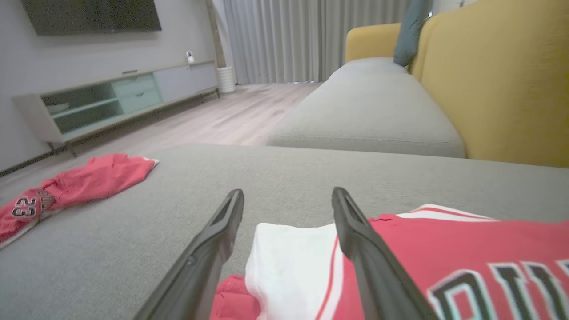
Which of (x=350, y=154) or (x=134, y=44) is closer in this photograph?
(x=350, y=154)

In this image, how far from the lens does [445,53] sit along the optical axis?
877 millimetres

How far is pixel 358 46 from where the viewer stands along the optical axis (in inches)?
96.81

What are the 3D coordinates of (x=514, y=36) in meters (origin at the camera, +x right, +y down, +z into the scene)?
(0.463, -0.284, 0.409)

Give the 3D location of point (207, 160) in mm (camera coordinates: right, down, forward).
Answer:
(-164, -36, 465)

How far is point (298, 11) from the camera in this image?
10.589 ft

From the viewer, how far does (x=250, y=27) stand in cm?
357.4

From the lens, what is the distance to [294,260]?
19.8 centimetres

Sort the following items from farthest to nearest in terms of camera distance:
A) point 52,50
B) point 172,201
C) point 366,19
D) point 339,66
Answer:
point 339,66, point 366,19, point 52,50, point 172,201

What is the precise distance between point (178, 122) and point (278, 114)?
102.9 cm

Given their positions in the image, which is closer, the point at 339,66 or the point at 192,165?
the point at 192,165

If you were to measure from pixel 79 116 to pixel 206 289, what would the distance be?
2429mm

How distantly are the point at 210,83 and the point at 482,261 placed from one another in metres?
3.344

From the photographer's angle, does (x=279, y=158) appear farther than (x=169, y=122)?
No

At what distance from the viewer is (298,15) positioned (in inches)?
128.12

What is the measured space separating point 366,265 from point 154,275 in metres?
0.245

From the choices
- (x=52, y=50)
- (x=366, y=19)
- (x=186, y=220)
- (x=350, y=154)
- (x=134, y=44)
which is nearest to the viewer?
(x=186, y=220)

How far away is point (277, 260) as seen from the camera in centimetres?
19.8

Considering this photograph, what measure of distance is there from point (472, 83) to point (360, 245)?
750 millimetres

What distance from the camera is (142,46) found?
241.0 cm

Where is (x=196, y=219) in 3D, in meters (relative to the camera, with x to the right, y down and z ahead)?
(-0.119, 0.057, 0.294)

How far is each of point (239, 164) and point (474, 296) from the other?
383 mm

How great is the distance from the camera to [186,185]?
376mm
